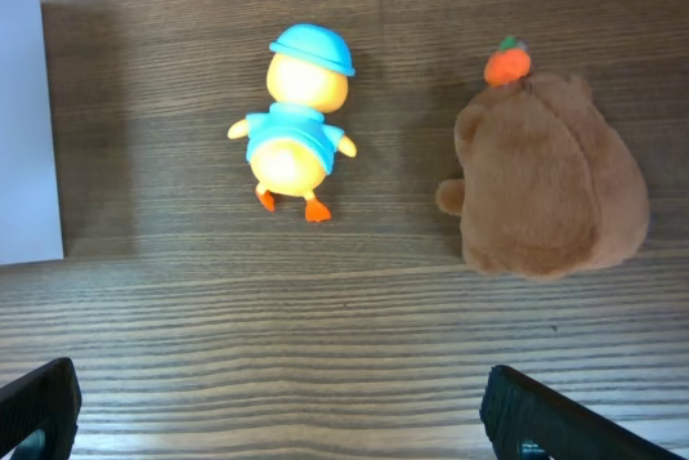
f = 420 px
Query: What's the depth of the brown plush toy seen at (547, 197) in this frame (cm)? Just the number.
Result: 19
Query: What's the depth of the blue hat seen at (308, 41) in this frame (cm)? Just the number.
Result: 24
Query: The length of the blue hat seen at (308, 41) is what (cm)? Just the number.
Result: 4
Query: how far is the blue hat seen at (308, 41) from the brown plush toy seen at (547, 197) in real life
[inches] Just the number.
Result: 6
